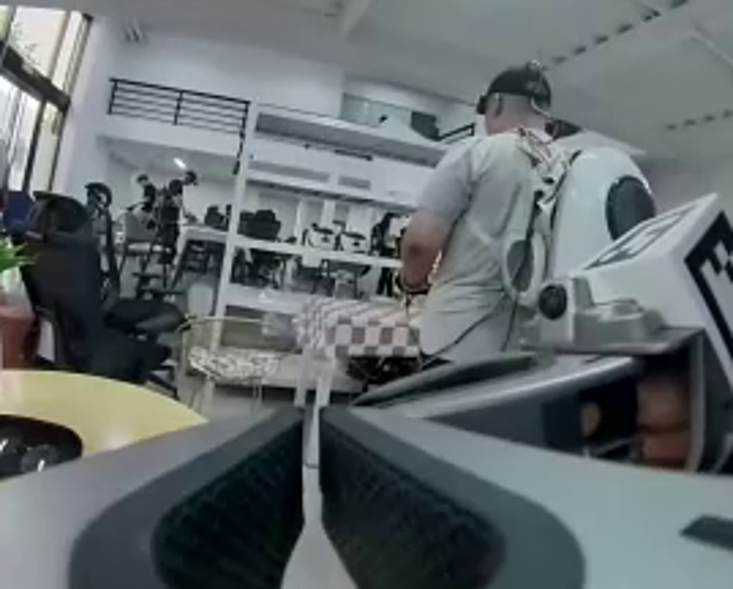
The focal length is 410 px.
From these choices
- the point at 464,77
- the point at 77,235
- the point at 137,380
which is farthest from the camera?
the point at 464,77

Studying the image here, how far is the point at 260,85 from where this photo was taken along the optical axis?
16.019 feet

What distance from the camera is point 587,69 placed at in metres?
2.944

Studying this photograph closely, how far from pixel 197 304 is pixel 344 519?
301.1 centimetres

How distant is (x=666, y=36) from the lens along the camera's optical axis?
221.5 centimetres

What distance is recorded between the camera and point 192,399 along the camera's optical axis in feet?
7.922

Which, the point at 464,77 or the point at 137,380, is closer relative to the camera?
the point at 137,380

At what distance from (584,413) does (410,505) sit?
104 mm

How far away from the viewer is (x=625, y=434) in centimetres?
16.8

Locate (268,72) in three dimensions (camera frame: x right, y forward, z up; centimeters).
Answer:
(-126.7, 486.0, 296.4)

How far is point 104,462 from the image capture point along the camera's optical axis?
0.245ft

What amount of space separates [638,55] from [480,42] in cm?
124.4

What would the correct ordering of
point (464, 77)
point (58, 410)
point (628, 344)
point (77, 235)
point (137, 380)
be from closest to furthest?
1. point (628, 344)
2. point (58, 410)
3. point (77, 235)
4. point (137, 380)
5. point (464, 77)

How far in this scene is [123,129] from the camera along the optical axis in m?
4.509

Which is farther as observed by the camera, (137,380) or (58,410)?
(137,380)

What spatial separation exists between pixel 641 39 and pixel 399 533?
3.553 meters

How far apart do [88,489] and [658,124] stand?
5467mm

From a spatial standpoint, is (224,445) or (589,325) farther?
(589,325)

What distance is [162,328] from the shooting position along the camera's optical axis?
168.9 centimetres

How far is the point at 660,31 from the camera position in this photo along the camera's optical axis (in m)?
2.229

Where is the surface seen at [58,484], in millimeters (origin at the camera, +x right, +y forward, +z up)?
(-58, 66, -40)

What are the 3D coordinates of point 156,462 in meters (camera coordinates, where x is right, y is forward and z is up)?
(-0.042, 0.078, -0.036)
